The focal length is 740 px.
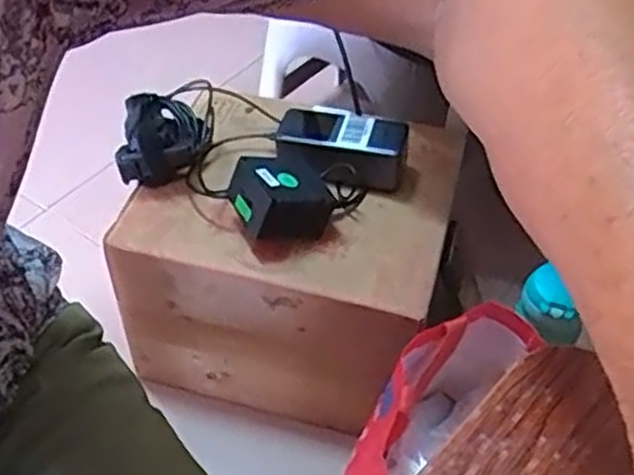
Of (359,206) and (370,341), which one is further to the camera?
(359,206)

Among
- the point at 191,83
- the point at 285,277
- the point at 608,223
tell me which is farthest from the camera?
the point at 191,83

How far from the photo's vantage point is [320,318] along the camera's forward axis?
27.55 inches

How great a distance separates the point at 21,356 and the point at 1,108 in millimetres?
186

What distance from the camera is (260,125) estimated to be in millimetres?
839

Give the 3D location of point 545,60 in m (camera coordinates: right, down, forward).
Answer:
(0.067, -0.052, 0.219)

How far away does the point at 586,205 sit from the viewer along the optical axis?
7.73 inches

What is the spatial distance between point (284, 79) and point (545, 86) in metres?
0.828

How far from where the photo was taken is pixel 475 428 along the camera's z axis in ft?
0.817

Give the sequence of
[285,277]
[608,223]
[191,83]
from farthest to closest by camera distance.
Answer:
[191,83] → [285,277] → [608,223]

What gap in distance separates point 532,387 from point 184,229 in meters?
0.542

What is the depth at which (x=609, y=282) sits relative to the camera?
18.4cm

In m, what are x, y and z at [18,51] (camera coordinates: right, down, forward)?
(-0.080, -0.050, 0.195)

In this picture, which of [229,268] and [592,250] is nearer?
[592,250]

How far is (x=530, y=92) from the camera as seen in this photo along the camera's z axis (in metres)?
0.221

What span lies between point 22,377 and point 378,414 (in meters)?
0.394

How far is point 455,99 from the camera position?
0.259 metres

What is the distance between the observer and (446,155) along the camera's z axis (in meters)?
0.823

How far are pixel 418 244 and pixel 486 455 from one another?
49.7cm

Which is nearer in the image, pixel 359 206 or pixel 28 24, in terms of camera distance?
pixel 28 24

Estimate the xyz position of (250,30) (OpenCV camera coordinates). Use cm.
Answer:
(-8.1, -25.3, 89.5)

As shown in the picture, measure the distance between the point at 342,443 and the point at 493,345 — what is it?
21.2 centimetres

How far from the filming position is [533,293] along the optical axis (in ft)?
2.368
